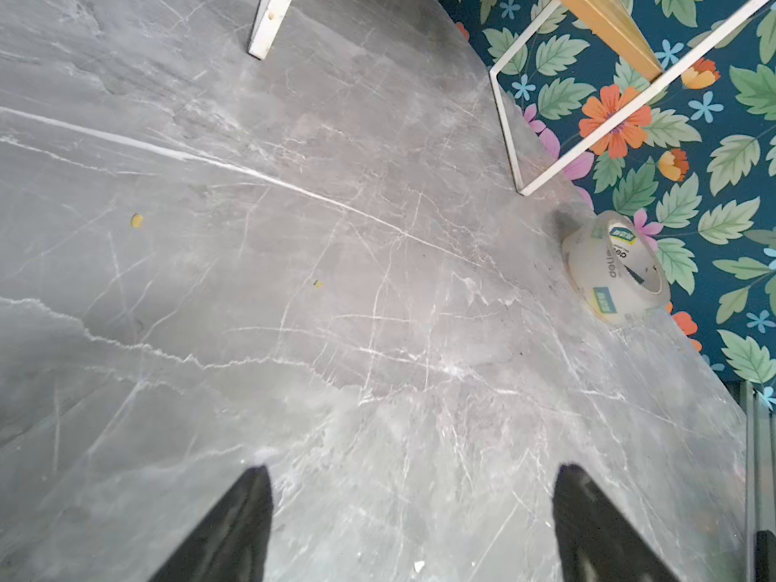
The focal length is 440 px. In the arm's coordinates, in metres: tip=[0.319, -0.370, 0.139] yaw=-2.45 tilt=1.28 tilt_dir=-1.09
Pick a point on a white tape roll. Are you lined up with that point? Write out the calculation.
White tape roll: at (611, 263)
Spot straight below the gripper: (231, 576)
Error right in the picture ≈ 0.272 m
Error up in the picture ≈ 0.236 m
Picture right, in the arm's axes = (cos(yaw), sin(yaw)) = (cos(-2.45), sin(-2.45)) = (-0.770, -0.638)
Picture up, in the arm's axes = (-sin(yaw), cos(yaw)) = (0.638, -0.770)
Move = error right × picture right + error up × picture up = 0.272 × (-0.770, -0.638) + 0.236 × (0.638, -0.770) = (-0.059, -0.355) m
Target = tip + move = (0.319, -0.370) + (-0.059, -0.355) = (0.260, -0.725) m
Length of the move = √((-0.059)² + (-0.355)²) = 0.360 m
Lined up (within 0.02 m)? 0.360 ≥ 0.02, so no
